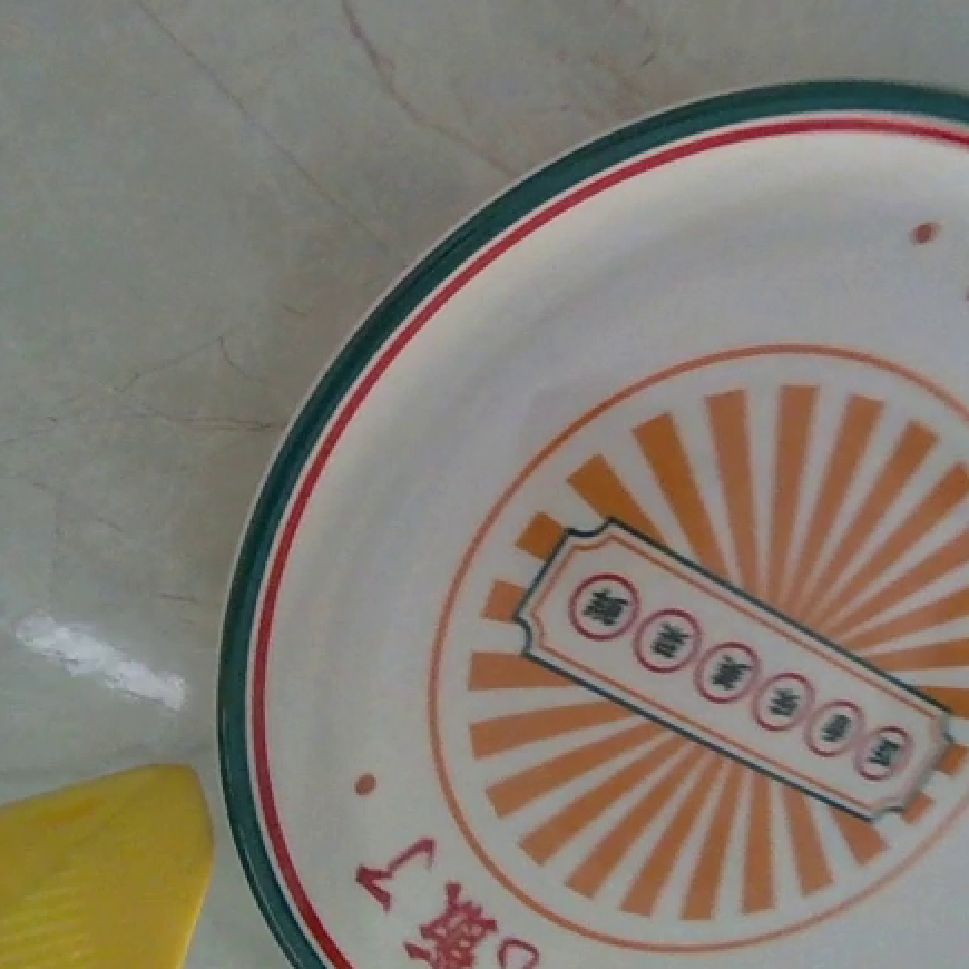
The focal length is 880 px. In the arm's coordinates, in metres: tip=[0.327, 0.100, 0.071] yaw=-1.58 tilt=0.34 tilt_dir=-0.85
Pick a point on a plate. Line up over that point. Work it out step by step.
Plate: at (809, 457)
Going straight down, the gripper lands at: (508, 635)
Gap right in the image ≈ 0.051 m
Gap up in the image ≈ 0.026 m
Image right, in the arm's axes = (cos(yaw), sin(yaw)) = (cos(-1.58), sin(-1.58)) = (-0.009, -1.000)
Image up, in the arm's axes = (-sin(yaw), cos(yaw)) = (1.000, -0.009)
Move = gap right × image right + gap up × image up = 0.051 × (-0.009, -1.000) + 0.026 × (1.000, -0.009) = (0.026, -0.051) m
New position = tip + move = (0.327, 0.100) + (0.026, -0.051) = (0.353, 0.049) m
Length of the move = √(0.026² + (-0.051)²) = 0.057 m
Lined up to begin with (within 0.02 m)? 0.057 ≥ 0.02, so no
